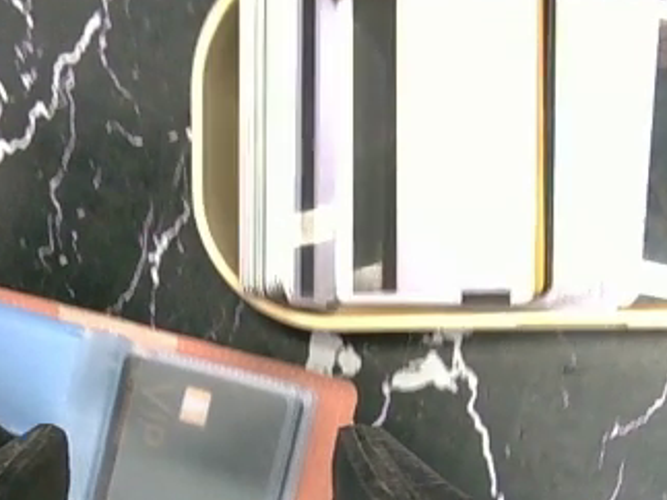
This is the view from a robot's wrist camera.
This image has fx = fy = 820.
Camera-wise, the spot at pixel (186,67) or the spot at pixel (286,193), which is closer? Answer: the spot at pixel (286,193)
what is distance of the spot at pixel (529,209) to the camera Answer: 22.3cm
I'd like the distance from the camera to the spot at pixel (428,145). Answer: 23.0cm
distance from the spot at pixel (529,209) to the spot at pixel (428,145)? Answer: 3.2cm
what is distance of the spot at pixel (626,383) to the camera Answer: 23.9cm
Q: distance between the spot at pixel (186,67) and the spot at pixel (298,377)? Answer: 10.5cm
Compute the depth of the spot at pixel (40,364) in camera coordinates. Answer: 24.8cm
